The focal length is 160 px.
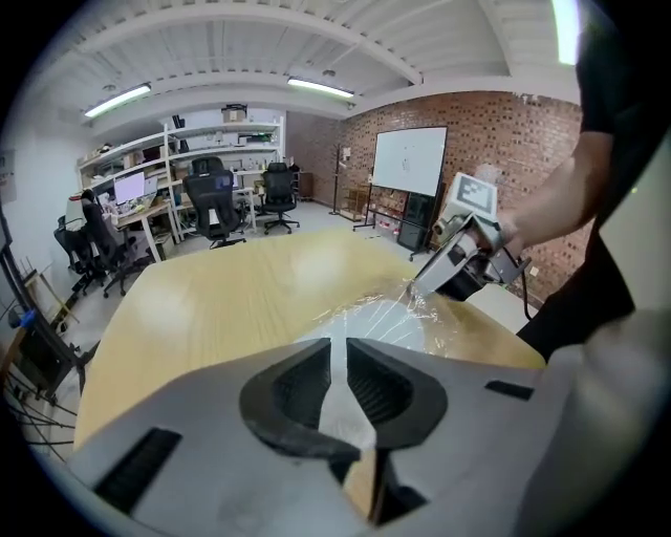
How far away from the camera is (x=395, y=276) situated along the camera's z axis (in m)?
0.296

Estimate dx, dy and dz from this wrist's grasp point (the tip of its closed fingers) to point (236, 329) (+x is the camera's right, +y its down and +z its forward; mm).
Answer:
(-135, 31, 65)

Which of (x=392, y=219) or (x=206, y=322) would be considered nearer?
(x=206, y=322)

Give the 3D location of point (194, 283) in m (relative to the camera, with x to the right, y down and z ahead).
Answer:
(-0.268, 0.037, 0.240)

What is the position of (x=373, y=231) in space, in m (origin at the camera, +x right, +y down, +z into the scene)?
(0.709, -0.611, 2.845)

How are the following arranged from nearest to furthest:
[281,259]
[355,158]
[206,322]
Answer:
1. [206,322]
2. [281,259]
3. [355,158]

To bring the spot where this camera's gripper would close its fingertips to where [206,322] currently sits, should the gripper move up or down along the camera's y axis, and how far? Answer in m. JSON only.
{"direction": "down", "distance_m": 0.028}

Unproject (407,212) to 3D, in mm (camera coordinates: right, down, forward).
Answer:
(1048, -756, 2126)

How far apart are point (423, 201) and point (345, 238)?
1981 mm

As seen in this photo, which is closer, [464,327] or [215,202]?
[464,327]

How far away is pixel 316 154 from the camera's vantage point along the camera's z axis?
14.589ft

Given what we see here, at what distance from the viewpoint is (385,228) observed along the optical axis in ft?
8.437

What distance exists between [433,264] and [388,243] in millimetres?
2335

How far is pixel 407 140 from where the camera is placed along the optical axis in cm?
170.4

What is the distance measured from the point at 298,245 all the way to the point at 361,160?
11.639 ft

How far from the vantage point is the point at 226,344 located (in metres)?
0.155

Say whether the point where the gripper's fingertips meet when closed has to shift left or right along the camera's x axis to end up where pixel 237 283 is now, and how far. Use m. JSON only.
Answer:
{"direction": "left", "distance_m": 0.182}

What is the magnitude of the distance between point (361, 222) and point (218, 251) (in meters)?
3.105

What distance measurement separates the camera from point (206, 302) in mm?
206

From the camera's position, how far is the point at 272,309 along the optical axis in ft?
0.693

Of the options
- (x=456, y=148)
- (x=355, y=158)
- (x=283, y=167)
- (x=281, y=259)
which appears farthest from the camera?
(x=355, y=158)

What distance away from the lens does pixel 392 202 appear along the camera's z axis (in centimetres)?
229.6

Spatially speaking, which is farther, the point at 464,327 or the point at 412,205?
the point at 412,205

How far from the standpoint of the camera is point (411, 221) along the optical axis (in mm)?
2095

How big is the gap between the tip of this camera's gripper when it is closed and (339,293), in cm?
14.1

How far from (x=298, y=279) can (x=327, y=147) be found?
494.0 cm

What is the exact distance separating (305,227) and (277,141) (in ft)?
5.291
